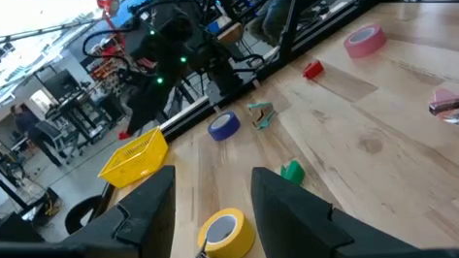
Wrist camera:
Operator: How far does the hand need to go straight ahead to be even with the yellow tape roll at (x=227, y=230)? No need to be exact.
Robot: 20 centimeters in the pointing direction.
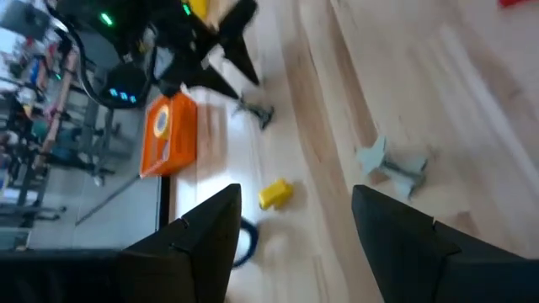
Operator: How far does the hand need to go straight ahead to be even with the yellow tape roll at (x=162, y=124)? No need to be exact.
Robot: 39 centimeters in the pointing direction.
